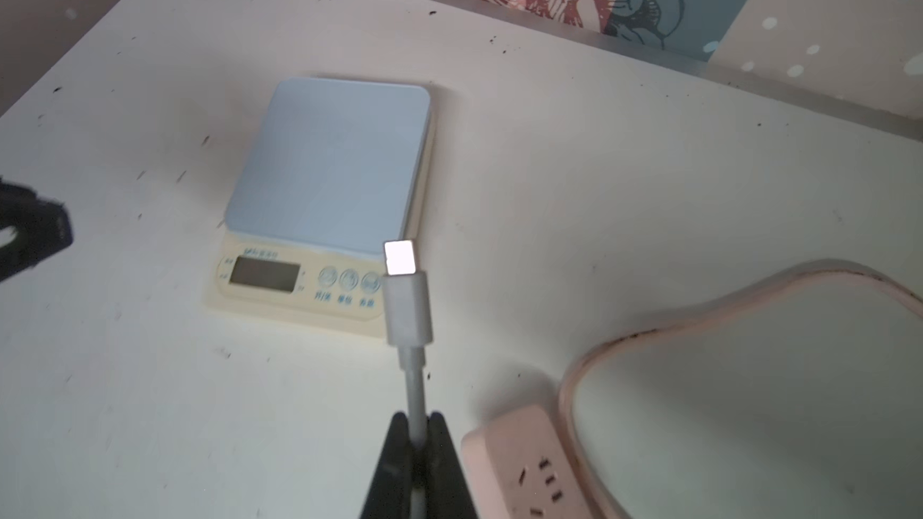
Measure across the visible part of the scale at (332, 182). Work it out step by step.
Physical size ≈ 16.8 cm
Edges: (298, 323), (353, 81)
Apparent size = √((353 - 298)² + (323 - 81)²) = 248 px
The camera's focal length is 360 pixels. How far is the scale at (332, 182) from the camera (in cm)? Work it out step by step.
Depth = focal length × physical size / apparent size = 360 × 16.8 / 248 = 24.4 cm
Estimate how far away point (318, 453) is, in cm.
21.4
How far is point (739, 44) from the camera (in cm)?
28.8
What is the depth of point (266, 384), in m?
0.233
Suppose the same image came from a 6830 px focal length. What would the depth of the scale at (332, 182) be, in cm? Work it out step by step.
Depth = focal length × physical size / apparent size = 6830 × 16.8 / 248 = 462.7 cm
